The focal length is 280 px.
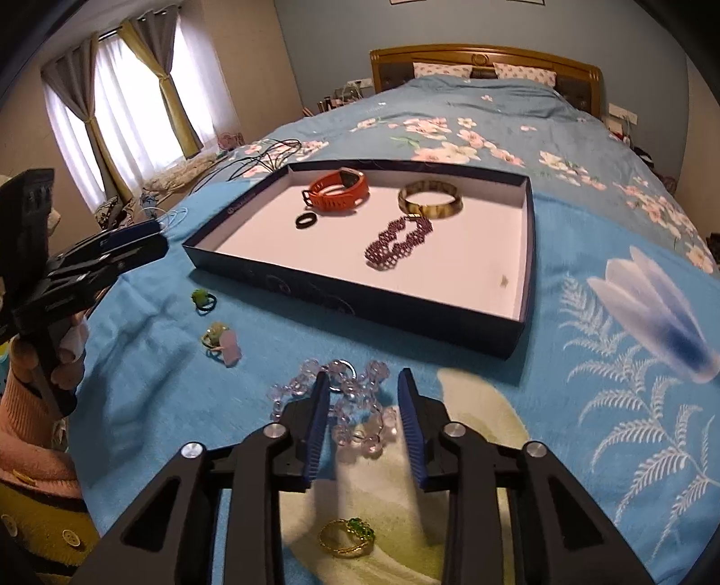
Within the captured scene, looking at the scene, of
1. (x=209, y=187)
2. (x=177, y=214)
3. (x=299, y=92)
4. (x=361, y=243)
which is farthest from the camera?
(x=299, y=92)

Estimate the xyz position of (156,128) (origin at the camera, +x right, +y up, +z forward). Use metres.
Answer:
(-1.765, 1.578, 1.484)

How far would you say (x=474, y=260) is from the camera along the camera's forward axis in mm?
185

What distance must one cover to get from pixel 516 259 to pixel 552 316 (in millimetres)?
55

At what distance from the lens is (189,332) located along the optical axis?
192mm

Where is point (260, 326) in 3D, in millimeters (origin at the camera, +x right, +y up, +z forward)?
(-70, -10, 182)

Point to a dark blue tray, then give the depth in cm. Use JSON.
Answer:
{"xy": [360, 293], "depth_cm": 14.9}

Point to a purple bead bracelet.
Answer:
(398,243)

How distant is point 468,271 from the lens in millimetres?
179

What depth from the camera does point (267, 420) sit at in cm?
13.6

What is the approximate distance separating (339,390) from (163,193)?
7.541 feet

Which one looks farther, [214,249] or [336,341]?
[214,249]

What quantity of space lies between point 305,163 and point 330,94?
8.561 feet

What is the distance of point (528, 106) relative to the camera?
0.957m

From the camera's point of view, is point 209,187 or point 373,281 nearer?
point 373,281

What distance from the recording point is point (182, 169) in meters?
1.652

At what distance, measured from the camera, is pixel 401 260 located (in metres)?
0.198

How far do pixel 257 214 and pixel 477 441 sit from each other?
32.0 cm

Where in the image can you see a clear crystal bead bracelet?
(360, 405)

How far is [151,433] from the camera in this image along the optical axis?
0.136 m
